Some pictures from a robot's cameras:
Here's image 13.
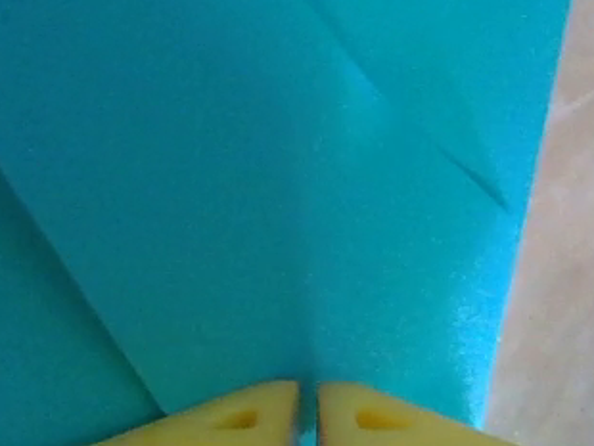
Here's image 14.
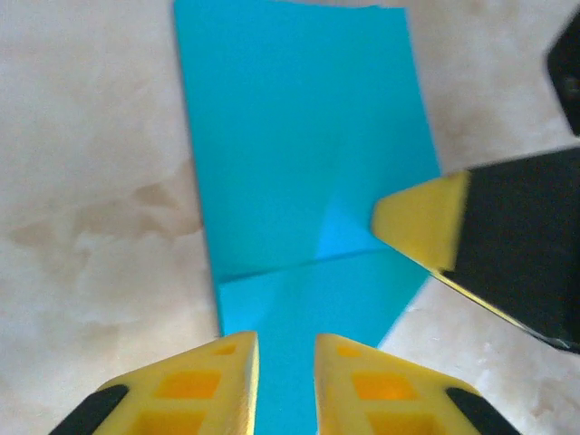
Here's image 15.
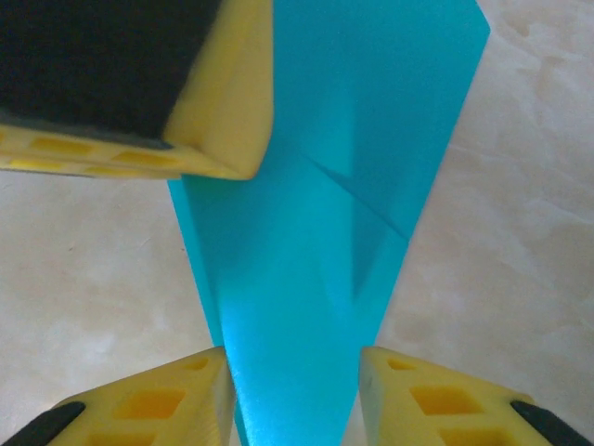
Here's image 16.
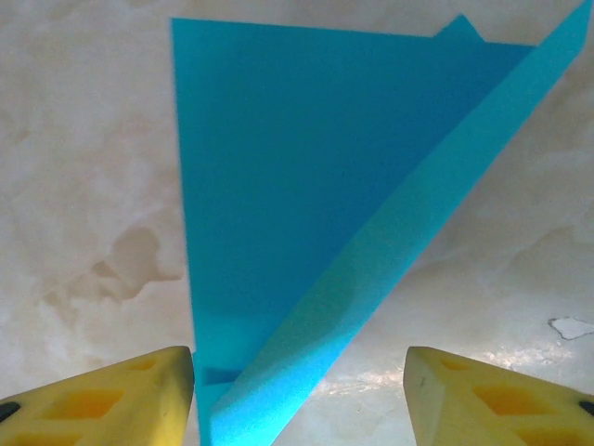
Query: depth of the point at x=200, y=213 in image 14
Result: Relative to the camera, the point at x=200, y=213 in image 14 sits at a depth of 131 mm.
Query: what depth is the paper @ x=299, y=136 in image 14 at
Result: From where the picture was taken, the paper @ x=299, y=136 in image 14 is about 147 mm away.
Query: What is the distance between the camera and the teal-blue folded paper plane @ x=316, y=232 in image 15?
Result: The distance from the camera to the teal-blue folded paper plane @ x=316, y=232 in image 15 is 111 mm.
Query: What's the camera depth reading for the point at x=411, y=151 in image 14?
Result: The depth at the point at x=411, y=151 in image 14 is 171 mm.
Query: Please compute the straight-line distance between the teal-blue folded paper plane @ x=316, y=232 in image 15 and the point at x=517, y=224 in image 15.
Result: The teal-blue folded paper plane @ x=316, y=232 in image 15 and the point at x=517, y=224 in image 15 sit about 72 mm from each other.
